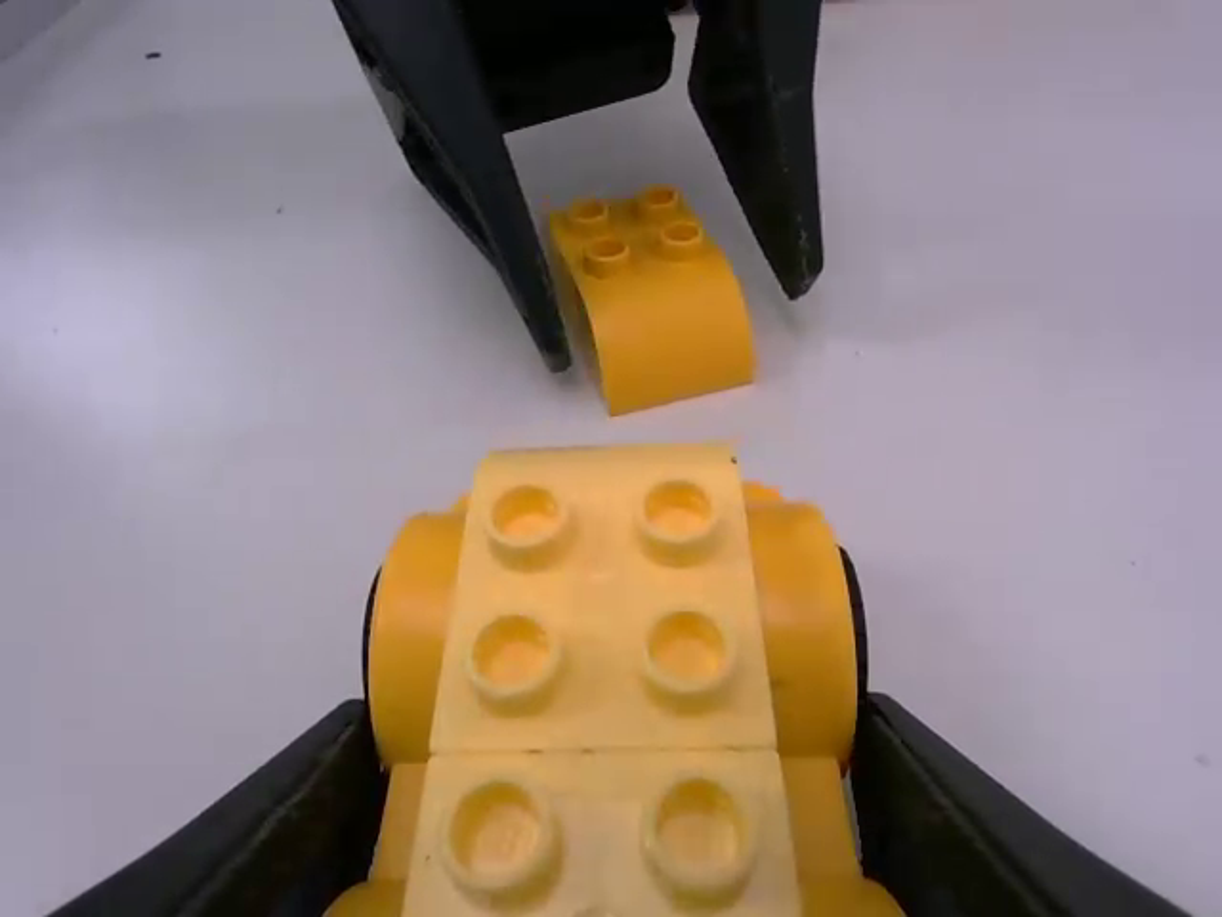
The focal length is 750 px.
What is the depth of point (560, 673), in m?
0.07
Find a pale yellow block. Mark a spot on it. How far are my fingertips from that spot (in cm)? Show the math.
Where the fingertips would meet: pixel (618, 742), depth ≈ 9.5 cm
Pale yellow block: pixel (604, 621), depth ≈ 7.5 cm
Forward = object depth - fingertip depth = 7.5 - 9.5 = -2.0 cm
Right of the fingertips ≈ -0.2 cm
Down from the fingertips ≈ -1.9 cm
Total distance = √(forward² + right² + down²) = √((-2.0)² + (-0.2)² + (-1.9)²) = 2.8 cm
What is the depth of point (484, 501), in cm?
8.5
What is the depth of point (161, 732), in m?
0.12
